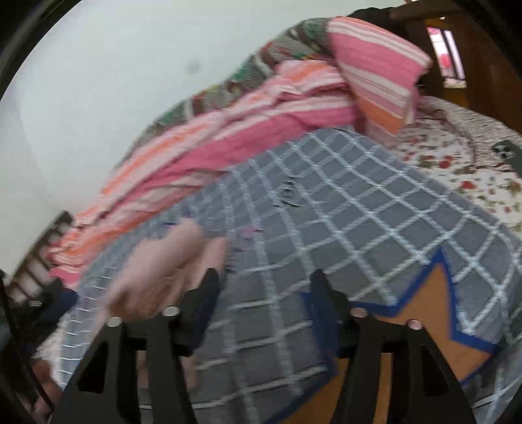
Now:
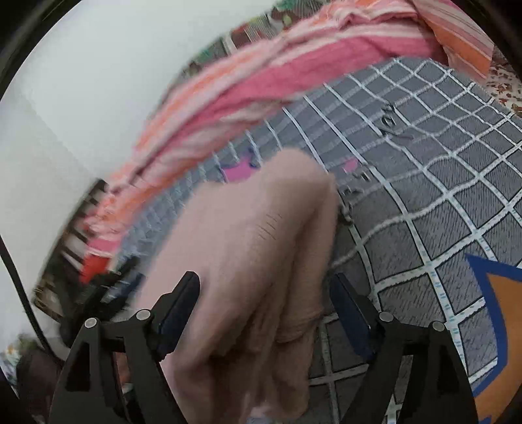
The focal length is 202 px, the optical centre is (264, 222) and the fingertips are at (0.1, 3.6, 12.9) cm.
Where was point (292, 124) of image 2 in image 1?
[221, 193]
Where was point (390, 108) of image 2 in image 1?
[292, 180]
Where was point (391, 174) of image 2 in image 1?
[270, 237]
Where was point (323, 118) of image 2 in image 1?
[243, 190]
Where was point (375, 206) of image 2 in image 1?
[247, 260]
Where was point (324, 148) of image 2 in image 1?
[238, 215]
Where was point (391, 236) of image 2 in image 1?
[249, 280]
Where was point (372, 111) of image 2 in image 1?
[279, 183]
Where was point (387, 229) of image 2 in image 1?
[248, 275]
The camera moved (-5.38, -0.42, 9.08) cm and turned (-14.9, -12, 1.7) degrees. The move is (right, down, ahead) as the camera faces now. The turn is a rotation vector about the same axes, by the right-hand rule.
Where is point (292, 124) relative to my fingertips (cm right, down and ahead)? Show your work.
Same point in image 1: (221, 193)
Lens distortion: too large to triangulate
Estimated depth ≈ 30.4 cm
Right of the camera ≈ 4.5 cm
Down from the camera ≈ -16.3 cm
Offset = (right, down, depth) − fingertips = (4.5, -16.3, 30.4) − (0.1, 3.6, 12.9) = (4.4, -19.9, 17.5) cm
Between the fingers? no
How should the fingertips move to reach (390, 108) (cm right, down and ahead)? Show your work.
Same point in image 1: (292, 180)
Lens distortion: too large to triangulate
Estimated depth ≈ 19.1 cm
Right of the camera ≈ 16.1 cm
Down from the camera ≈ -14.7 cm
Offset = (right, down, depth) − fingertips = (16.1, -14.7, 19.1) − (0.1, 3.6, 12.9) = (16.0, -18.3, 6.2) cm
Between the fingers? no
